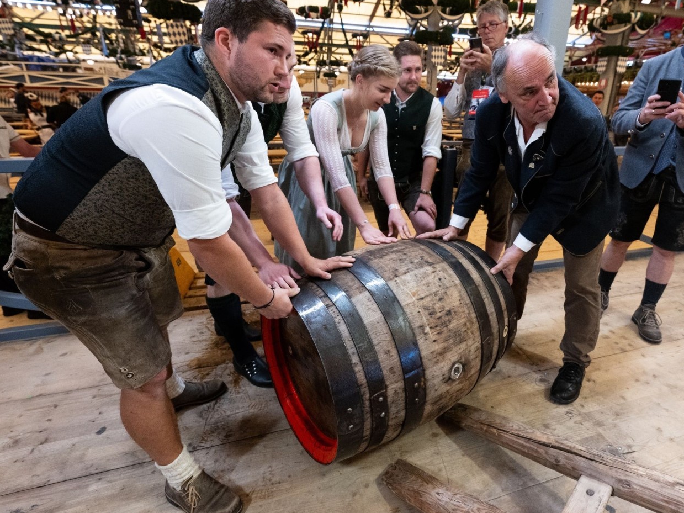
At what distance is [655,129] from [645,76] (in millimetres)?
307

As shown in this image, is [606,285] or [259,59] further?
[606,285]

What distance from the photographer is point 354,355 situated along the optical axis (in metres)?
1.19

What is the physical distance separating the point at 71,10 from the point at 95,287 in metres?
7.55

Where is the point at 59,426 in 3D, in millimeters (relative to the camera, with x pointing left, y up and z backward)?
(1294, -780, -1779)

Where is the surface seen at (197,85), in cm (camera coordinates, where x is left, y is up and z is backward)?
(35, 41, -92)

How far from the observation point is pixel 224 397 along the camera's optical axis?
1.95 metres

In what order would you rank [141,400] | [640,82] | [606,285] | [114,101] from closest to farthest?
[114,101] → [141,400] → [640,82] → [606,285]

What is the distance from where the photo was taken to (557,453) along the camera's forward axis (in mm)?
1371

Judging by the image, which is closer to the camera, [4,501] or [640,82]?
[4,501]

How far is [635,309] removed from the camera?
2.64 m

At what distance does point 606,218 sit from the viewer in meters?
1.66

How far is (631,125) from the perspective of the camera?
6.78 ft

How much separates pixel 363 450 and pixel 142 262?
0.98 m

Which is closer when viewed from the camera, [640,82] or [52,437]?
[52,437]

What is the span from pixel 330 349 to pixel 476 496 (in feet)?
2.73

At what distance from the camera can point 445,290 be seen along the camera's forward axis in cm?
136

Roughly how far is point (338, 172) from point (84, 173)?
1.11 m

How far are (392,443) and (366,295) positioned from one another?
781 millimetres

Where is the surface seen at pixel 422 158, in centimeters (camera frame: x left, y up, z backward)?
(-52, 63, -247)

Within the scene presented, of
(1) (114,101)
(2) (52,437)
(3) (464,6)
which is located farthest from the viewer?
(3) (464,6)

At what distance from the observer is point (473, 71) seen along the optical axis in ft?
7.99

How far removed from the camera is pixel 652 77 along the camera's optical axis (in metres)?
2.09
